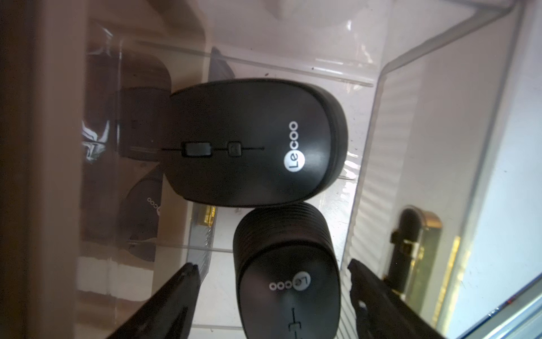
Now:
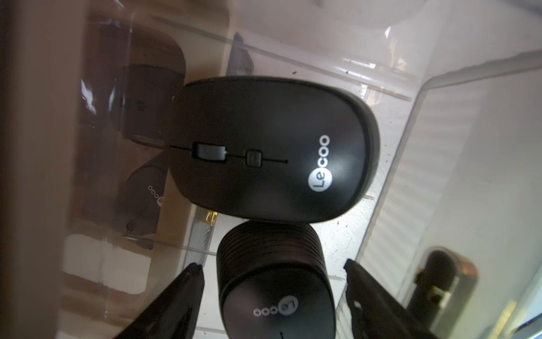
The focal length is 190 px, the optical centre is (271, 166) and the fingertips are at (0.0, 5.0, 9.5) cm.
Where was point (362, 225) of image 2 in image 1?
[348, 206]
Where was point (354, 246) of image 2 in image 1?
[344, 226]
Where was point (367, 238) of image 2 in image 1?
[354, 217]
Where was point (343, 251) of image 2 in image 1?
[335, 233]
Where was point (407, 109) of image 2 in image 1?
[371, 94]
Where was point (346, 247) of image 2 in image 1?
[337, 229]
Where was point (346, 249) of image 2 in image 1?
[338, 230]
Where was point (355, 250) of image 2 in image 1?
[345, 230]
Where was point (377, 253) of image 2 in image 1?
[363, 228]
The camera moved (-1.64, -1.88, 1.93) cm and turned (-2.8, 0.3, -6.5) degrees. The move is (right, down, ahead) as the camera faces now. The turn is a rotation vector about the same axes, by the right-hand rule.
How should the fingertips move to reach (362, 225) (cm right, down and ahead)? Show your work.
Same point in image 1: (348, 206)
Lens distortion: small, but non-square pixels can throw off triangulation
Estimated depth ≈ 20.3 cm
Right of the camera ≈ 9.8 cm
Down from the camera ≈ 5.9 cm
From the fingertips = (right, down, depth) − fingertips = (9.8, 5.9, 20.3) − (0.0, 5.0, 9.5) = (9.8, 0.9, 10.8) cm
Would the fingertips close on that exact spot? no
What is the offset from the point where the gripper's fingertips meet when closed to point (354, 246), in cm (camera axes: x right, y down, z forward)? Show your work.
Same point in image 1: (344, 226)
Lens distortion: small
With the camera's turn undone = (344, 226) rotated by (2.8, -0.3, 6.5) degrees = (335, 223)
Shift in y = 223 − 246 = -23 px
Pixels from centre = 223 − 166 = 57 px
Depth = (focal length × move down − pixels from centre × move ahead) / shift = (190 × (-1.88) − 57 × 1.93) / (-23) = (-357.2 − 110.01) / (-23) = -467.21 / (-23) = 20.3 cm
Right of the camera ≈ 8.9 cm
Down from the camera ≈ 8.0 cm
From the fingertips = (right, down, depth) − fingertips = (8.9, 8.0, 20.3) − (0.0, 5.0, 9.5) = (8.9, 3.0, 10.8) cm
Would the fingertips close on that exact spot? no
